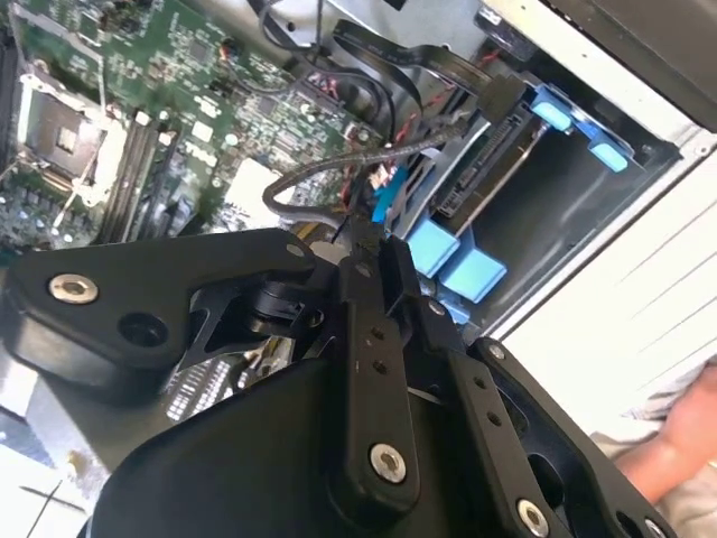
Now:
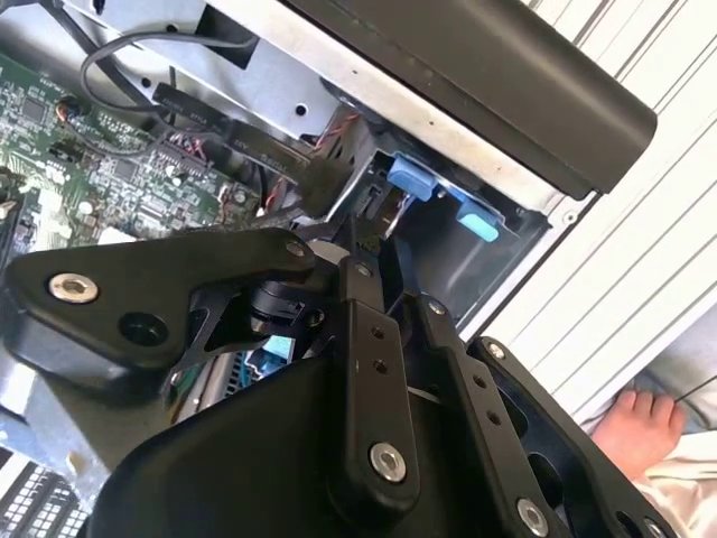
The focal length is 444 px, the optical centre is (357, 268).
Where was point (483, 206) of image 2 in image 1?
[614, 139]
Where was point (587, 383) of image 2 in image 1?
[676, 347]
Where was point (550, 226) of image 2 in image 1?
[681, 158]
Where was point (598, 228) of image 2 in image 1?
[713, 187]
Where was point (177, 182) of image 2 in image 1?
[311, 118]
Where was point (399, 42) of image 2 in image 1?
out of view
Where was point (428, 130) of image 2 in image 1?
[580, 63]
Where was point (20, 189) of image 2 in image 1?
[181, 121]
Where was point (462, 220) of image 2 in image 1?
[593, 149]
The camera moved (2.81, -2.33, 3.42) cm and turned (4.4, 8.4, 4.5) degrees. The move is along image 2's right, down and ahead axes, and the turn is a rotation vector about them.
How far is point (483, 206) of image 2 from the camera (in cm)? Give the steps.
Match in image 1: (614, 139)
Lens distortion: small
With the camera's turn undone = (614, 139) rotated by (-4.4, -8.4, -4.5) degrees = (521, 167)
Parallax in y = 167 - 206 = -39 px
Pixels from centre = 167 - 268 = -101 px
Depth = (focal length * move down - pixels from centre * move ahead) / parallax = (444 * (-2.33) - (-101) * 3.42) / (-39) = (-1034.52 - (-345.42)) / (-39) = -689.1 / (-39) = 17.7 cm
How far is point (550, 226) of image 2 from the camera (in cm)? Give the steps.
Match in image 1: (681, 158)
Lens distortion: small
With the camera's turn undone = (681, 158) rotated by (-4.4, -8.4, -4.5) degrees = (579, 181)
Parallax in y = 181 - 226 = -45 px
Pixels from centre = 181 - 268 = -87 px
Depth = (focal length * move down - pixels from centre * move ahead) / parallax = (444 * (-2.33) - (-87) * 3.42) / (-45) = (-1034.52 - (-297.54)) / (-45) = -736.98 / (-45) = 16.4 cm
